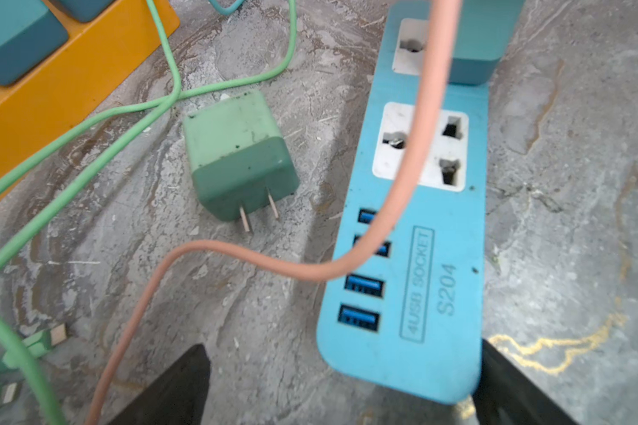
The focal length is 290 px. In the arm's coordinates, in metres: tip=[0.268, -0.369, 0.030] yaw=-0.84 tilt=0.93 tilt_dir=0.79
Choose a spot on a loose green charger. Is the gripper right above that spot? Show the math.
Loose green charger: pixel (239, 156)
Going straight down, the gripper lands at: (340, 352)
Offset right in the image: about -0.039 m
Offset up in the image: about 0.066 m
Image right, in the arm's axes = (cos(yaw), sin(yaw)) = (cos(-0.84), sin(-0.84)) = (0.667, -0.745)
Image up, in the arm's axes = (-sin(yaw), cos(yaw)) = (0.745, 0.667)
Move = offset right * image right + offset up * image up = -0.039 * (0.667, -0.745) + 0.066 * (0.745, 0.667) = (0.023, 0.073) m
Goal = tip + move = (0.268, -0.369) + (0.023, 0.073) = (0.291, -0.296) m
Distance to move = sqrt(0.023^2 + 0.073^2) = 0.077 m
Lined up (within 0.02 m)? 0.077 >= 0.02, so no
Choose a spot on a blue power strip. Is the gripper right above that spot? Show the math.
Blue power strip: pixel (415, 283)
Going straight down, the gripper lands at: (340, 352)
Offset right in the image: about 0.024 m
Offset up in the image: about 0.018 m
Image right, in the arm's axes = (cos(yaw), sin(yaw)) = (cos(-0.84), sin(-0.84)) = (0.667, -0.745)
Image up, in the arm's axes = (-sin(yaw), cos(yaw)) = (0.745, 0.667)
Move = offset right * image right + offset up * image up = 0.024 * (0.667, -0.745) + 0.018 * (0.745, 0.667) = (0.029, -0.006) m
Goal = tip + move = (0.268, -0.369) + (0.029, -0.006) = (0.297, -0.375) m
Distance to move = sqrt(0.029^2 + (-0.006)^2) = 0.030 m
Lined up (within 0.02 m)? 0.030 >= 0.02, so no
